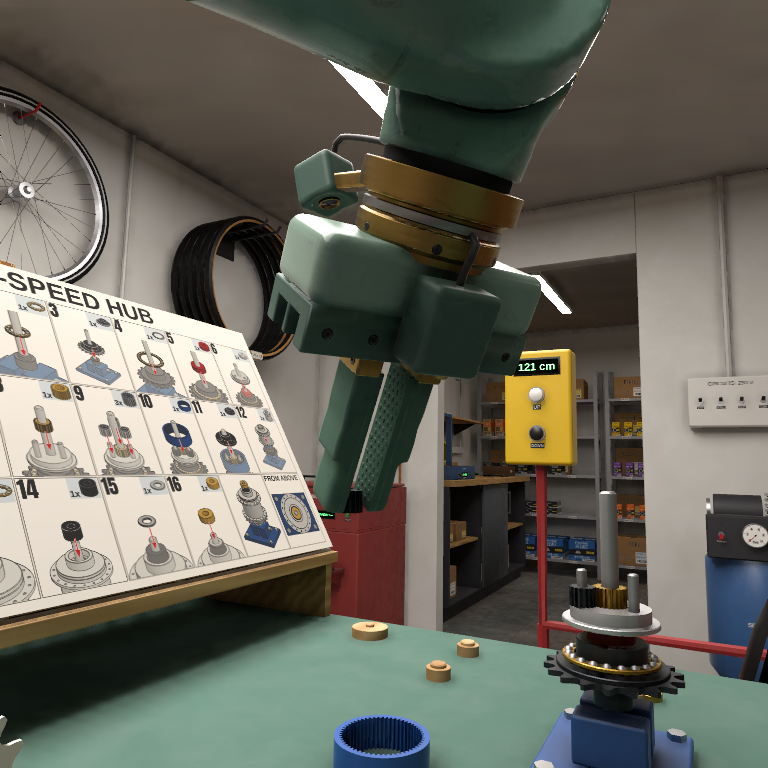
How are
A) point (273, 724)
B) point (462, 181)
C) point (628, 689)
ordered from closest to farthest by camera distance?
point (462, 181) < point (628, 689) < point (273, 724)

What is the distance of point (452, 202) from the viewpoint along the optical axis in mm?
227

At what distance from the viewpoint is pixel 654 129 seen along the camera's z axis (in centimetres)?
246.3

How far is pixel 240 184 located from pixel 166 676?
2886 mm

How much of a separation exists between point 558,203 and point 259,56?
5.759 feet

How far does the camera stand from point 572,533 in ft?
19.402

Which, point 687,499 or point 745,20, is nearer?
point 745,20

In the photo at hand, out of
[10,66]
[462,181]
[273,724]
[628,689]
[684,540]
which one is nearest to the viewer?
[462,181]

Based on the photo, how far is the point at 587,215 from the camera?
3.118m

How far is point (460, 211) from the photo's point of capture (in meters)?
0.228

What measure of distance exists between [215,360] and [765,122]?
260.6cm

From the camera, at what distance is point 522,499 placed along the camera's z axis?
18.242ft

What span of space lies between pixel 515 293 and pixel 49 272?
2373 millimetres

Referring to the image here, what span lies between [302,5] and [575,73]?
0.380ft

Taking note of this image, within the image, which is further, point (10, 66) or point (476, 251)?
point (10, 66)

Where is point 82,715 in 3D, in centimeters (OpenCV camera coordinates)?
(-20.3, 22.3, 40.7)

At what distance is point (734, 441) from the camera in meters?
2.695

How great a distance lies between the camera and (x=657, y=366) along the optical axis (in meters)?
2.878

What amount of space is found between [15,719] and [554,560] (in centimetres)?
566.7

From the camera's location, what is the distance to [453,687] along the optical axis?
0.471 metres

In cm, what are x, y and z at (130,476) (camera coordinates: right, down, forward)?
(-21.2, 7.7, 50.7)

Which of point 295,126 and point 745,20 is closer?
point 745,20

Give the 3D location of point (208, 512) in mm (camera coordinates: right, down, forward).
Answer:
(-162, 119, 559)
